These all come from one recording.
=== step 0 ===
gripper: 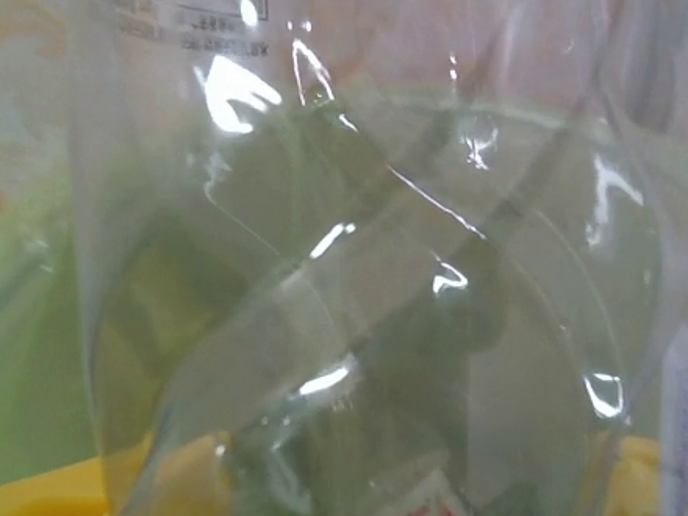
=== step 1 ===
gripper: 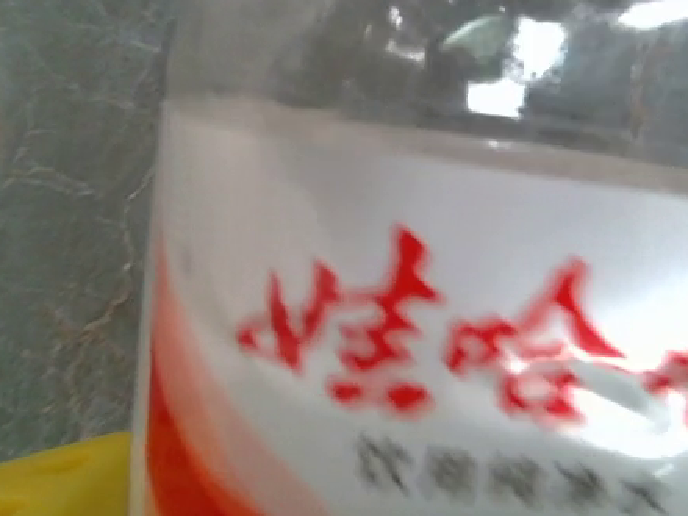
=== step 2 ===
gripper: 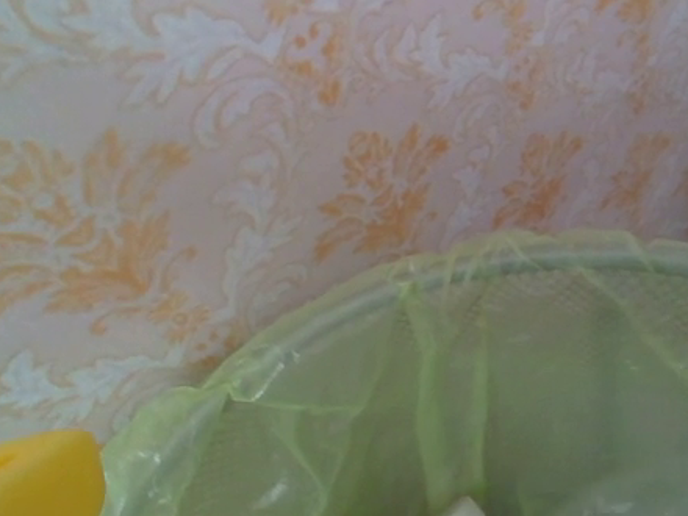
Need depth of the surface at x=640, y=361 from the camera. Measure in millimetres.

181 mm.

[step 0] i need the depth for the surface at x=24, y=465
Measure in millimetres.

182 mm.

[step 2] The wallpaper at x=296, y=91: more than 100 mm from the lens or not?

Yep.

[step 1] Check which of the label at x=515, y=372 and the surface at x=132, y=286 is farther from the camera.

The surface at x=132, y=286.

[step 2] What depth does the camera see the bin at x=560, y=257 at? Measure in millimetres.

168 mm.

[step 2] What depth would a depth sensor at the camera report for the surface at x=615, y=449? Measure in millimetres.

221 mm.

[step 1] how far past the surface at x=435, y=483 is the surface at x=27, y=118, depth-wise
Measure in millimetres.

54 mm.

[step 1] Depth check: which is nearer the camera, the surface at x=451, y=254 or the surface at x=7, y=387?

The surface at x=451, y=254.

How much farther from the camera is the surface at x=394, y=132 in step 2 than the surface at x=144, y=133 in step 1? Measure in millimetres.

93 mm.

